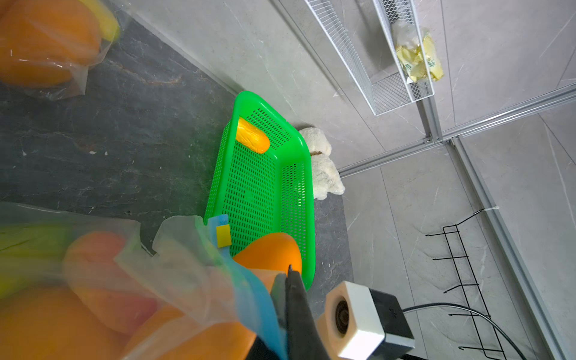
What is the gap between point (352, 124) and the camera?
2.383 feet

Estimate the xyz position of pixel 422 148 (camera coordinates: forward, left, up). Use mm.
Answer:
(819, -548, 91)

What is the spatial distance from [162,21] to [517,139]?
1074mm

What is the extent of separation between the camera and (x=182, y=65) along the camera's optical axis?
443 millimetres

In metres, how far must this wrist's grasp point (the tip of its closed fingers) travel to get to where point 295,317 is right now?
0.03

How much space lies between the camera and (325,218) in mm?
738

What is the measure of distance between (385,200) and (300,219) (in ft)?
1.77

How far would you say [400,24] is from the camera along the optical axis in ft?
1.28

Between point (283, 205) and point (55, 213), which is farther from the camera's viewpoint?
point (283, 205)

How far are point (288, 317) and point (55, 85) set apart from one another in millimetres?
340

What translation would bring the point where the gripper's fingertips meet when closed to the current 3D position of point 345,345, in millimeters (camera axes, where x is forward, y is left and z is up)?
(35, -37, -55)

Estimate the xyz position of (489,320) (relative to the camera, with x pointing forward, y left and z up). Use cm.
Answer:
(58.3, -58.6, -40.4)

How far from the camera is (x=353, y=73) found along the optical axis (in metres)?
0.42

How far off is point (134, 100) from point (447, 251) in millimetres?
960

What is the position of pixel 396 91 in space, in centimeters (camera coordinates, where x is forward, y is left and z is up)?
(50.6, -27.4, 18.8)

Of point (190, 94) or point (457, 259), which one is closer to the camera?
point (190, 94)

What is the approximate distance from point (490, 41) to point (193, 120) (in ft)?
2.35

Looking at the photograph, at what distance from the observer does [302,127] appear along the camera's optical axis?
2.396 ft

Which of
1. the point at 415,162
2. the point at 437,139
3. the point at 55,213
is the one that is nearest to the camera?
the point at 55,213

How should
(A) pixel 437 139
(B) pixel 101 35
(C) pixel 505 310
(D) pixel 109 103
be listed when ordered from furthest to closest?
1. (A) pixel 437 139
2. (C) pixel 505 310
3. (D) pixel 109 103
4. (B) pixel 101 35

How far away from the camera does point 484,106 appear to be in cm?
66.6

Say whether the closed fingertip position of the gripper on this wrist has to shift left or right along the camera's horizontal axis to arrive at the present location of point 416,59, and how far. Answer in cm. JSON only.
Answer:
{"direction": "right", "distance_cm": 25.0}

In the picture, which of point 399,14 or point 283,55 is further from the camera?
point 283,55

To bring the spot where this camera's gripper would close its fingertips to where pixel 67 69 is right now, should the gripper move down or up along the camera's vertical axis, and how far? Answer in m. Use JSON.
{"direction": "up", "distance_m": 0.156}

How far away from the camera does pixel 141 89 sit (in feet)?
1.17

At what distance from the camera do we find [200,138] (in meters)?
0.42

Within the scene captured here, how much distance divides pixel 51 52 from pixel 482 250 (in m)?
1.03
